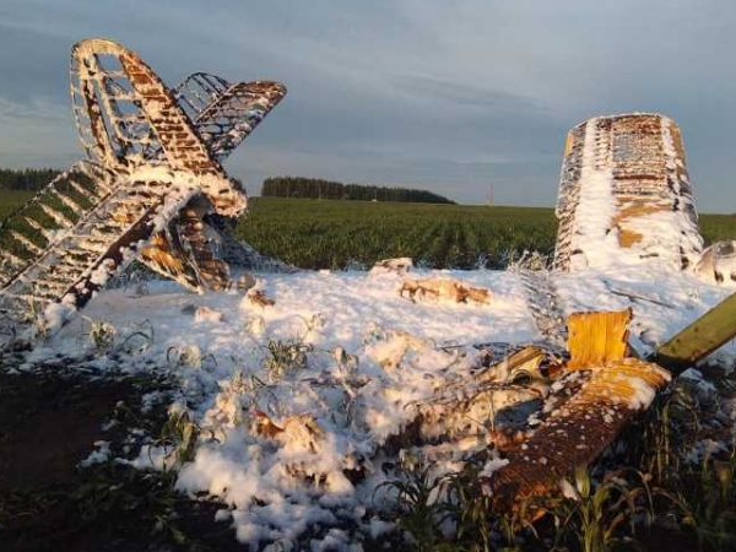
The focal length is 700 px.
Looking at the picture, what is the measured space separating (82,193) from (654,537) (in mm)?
6594

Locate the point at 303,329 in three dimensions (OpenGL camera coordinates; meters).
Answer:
(-0.57, -0.47, -6.19)

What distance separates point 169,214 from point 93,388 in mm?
2589

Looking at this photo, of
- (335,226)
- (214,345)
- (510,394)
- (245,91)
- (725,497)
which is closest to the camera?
(725,497)

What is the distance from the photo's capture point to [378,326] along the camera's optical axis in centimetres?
606

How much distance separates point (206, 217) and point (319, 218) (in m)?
22.3

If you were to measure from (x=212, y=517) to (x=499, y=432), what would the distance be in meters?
1.45

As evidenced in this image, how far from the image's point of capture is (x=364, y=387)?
4.38 metres

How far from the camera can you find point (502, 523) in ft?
9.53

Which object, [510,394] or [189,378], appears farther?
[189,378]

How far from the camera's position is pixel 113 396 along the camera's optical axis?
4.81m

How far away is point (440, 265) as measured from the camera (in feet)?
47.0

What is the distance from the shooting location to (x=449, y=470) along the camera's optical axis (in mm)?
3515

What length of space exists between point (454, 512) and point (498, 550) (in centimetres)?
24

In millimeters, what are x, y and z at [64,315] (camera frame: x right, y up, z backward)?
(-2602, -342, -5971)

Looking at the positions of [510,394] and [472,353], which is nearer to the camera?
[510,394]

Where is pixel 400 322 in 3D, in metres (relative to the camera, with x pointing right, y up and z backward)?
(0.29, -0.42, -6.31)

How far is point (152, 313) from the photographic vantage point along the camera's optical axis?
682cm

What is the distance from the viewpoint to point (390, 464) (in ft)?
12.1

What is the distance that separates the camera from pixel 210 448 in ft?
12.2

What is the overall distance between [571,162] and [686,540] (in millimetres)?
8474

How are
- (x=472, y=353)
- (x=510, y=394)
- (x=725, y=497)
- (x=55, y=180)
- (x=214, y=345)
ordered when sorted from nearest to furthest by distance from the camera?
(x=725, y=497), (x=510, y=394), (x=472, y=353), (x=214, y=345), (x=55, y=180)

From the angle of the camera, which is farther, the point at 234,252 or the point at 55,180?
the point at 234,252
